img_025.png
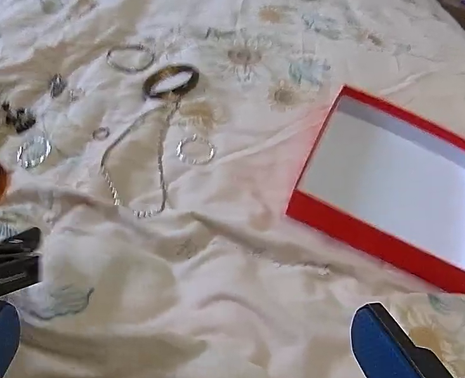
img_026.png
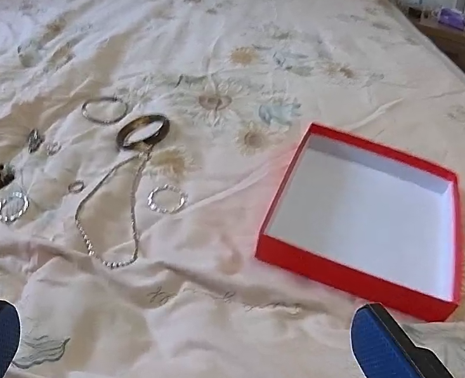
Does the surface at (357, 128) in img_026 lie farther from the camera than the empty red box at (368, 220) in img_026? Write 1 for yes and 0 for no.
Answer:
1
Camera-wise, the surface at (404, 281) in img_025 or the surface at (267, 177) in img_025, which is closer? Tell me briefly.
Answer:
The nearer one is the surface at (404, 281) in img_025.
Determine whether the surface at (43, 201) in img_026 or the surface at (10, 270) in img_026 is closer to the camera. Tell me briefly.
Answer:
Pretty sure it's the surface at (10, 270) in img_026.
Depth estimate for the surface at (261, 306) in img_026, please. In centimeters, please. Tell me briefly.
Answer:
33.1 cm.
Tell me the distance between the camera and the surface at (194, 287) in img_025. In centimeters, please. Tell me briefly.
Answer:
30.7 cm or so.
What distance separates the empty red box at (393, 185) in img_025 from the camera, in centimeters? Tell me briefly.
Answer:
That's 41.6 cm.
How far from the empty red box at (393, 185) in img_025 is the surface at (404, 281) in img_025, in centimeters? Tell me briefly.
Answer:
Just about 12.6 cm.
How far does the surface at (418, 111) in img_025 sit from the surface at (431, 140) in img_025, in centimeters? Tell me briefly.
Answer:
My estimate is 7.5 cm.
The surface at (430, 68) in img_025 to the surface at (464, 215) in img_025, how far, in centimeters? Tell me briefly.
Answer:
They're about 33.8 cm apart.
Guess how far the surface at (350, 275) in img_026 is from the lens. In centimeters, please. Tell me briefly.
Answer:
About 33.2 cm from the camera.
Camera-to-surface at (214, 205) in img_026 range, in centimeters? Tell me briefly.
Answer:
42.6 cm from the camera.
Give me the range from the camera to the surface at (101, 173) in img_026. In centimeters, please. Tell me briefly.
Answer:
Close to 46.0 cm.
